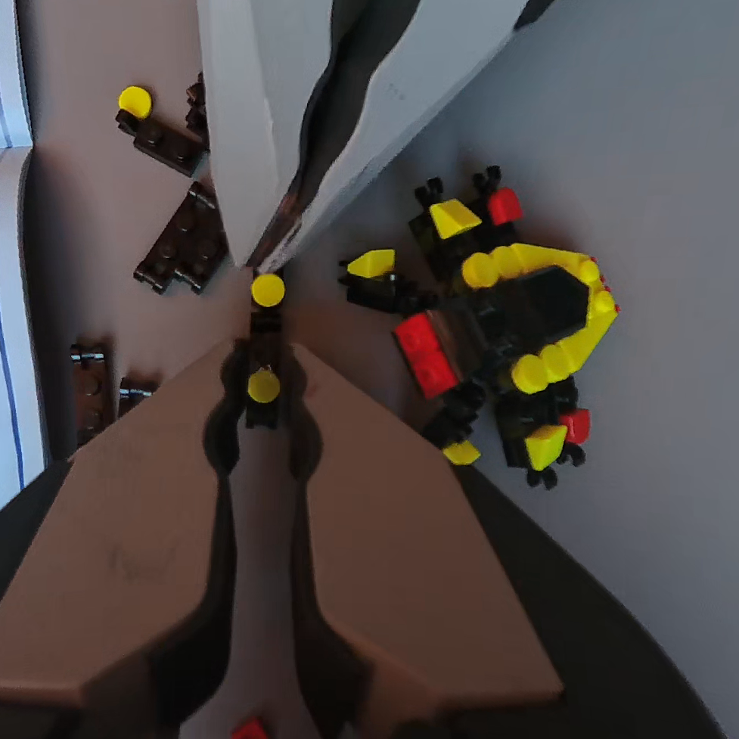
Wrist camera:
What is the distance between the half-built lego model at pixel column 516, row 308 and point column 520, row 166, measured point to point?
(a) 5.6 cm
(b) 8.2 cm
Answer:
(a) 5.6 cm
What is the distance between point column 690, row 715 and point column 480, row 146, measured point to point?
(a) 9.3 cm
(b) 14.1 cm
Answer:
(b) 14.1 cm
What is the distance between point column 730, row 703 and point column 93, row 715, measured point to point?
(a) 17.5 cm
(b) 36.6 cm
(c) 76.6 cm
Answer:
(a) 17.5 cm
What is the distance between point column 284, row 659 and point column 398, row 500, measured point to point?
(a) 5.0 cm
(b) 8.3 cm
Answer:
(b) 8.3 cm
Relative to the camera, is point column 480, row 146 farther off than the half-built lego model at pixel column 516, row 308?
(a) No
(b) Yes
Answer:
(b) Yes
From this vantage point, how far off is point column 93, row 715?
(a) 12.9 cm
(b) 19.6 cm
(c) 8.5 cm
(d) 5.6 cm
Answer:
(d) 5.6 cm
